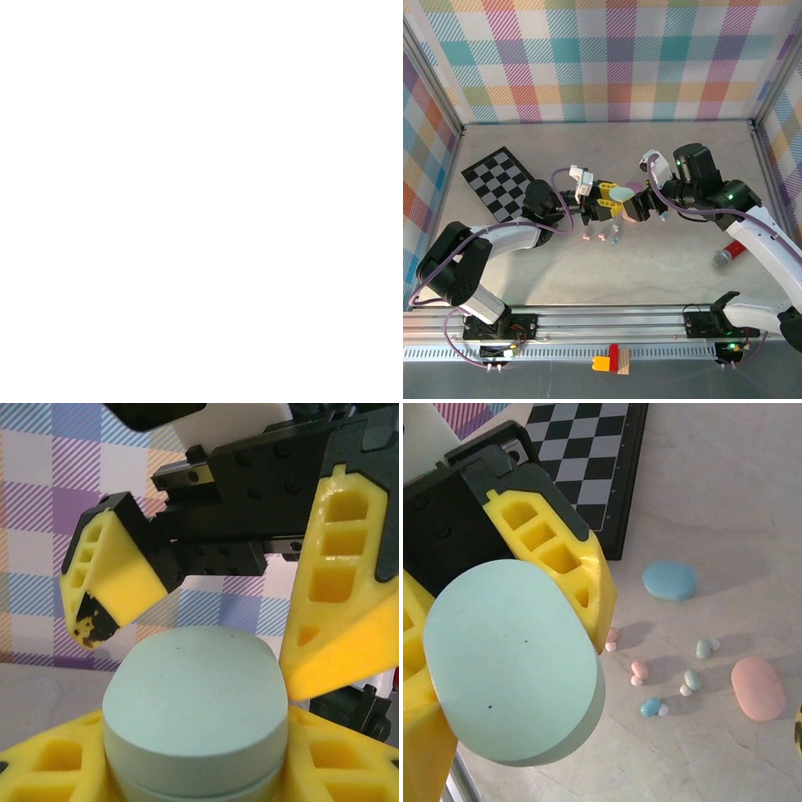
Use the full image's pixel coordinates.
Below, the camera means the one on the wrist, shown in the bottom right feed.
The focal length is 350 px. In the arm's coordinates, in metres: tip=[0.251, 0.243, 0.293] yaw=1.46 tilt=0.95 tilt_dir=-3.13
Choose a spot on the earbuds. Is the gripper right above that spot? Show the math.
Earbuds: pixel (693, 679)
Where the gripper would land: (677, 758)
Error right in the picture: about 0.023 m
Error up in the picture: about 0.072 m
Picture right, in the arm's axes = (cos(yaw), sin(yaw)) = (cos(1.46), sin(1.46)) = (0.111, 0.994)
Picture up, in the arm's axes = (-sin(yaw), cos(yaw)) = (-0.994, 0.111)
Move = error right * picture right + error up * picture up = 0.023 * (0.111, 0.994) + 0.072 * (-0.994, 0.111) = (-0.069, 0.031) m
Target = tip + move = (0.251, 0.243) + (-0.069, 0.031) = (0.182, 0.274) m
Distance to move = sqrt((-0.069)^2 + 0.031^2) = 0.076 m
Lined up (within 0.02 m)? 0.076 >= 0.02, so no
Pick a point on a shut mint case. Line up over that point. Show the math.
Shut mint case: pixel (512, 658)
Where the gripper would land: (677, 758)
Error right in the picture: about -0.026 m
Error up in the picture: about 0.013 m
Picture right, in the arm's axes = (cos(yaw), sin(yaw)) = (cos(1.46), sin(1.46)) = (0.111, 0.994)
Picture up, in the arm's axes = (-sin(yaw), cos(yaw)) = (-0.994, 0.111)
Move = error right * picture right + error up * picture up = -0.026 * (0.111, 0.994) + 0.013 * (-0.994, 0.111) = (-0.016, -0.024) m
Target = tip + move = (0.251, 0.243) + (-0.016, -0.024) = (0.235, 0.219) m
Distance to move = sqrt((-0.016)^2 + (-0.024)^2) = 0.029 m
Lined up already (within 0.02 m)? 0.029 >= 0.02, so no
